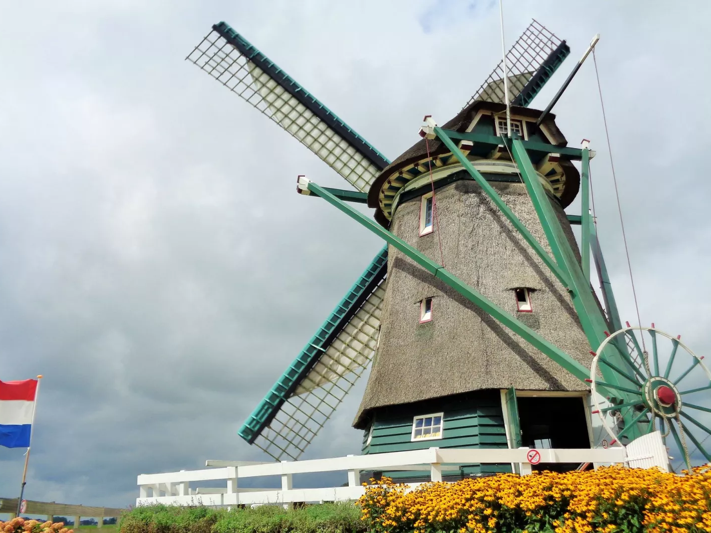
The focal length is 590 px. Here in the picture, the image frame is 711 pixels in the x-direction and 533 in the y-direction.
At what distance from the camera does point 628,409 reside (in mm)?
10005

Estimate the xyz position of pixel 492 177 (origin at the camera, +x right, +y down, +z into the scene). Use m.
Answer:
(3.29, -2.13, 14.27)

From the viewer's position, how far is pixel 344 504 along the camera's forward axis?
8233mm

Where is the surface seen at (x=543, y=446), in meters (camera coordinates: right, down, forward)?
(4.35, 4.17, 13.79)

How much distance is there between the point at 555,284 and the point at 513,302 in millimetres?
1142

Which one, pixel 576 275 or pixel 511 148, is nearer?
pixel 576 275

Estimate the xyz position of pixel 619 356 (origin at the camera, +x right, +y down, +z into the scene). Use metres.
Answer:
(4.62, 1.58, 10.45)

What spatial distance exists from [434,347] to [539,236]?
3.68 m

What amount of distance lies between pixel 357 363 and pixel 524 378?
7.64m

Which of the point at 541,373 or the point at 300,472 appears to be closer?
the point at 300,472

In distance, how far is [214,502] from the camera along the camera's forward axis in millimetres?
10340

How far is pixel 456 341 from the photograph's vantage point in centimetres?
1191

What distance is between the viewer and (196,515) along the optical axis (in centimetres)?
948

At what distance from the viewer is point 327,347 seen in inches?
701

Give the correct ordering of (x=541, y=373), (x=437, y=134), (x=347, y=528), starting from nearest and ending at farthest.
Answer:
1. (x=347, y=528)
2. (x=541, y=373)
3. (x=437, y=134)

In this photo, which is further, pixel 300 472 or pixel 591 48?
pixel 591 48

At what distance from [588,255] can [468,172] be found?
11.0 ft

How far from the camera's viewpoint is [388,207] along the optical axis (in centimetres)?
1659

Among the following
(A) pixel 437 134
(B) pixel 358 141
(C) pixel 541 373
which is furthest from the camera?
(B) pixel 358 141

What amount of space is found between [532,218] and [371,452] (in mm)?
6407

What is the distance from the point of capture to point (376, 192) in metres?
16.2

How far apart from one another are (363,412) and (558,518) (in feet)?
21.3

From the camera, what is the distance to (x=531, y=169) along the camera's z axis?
13.0 metres
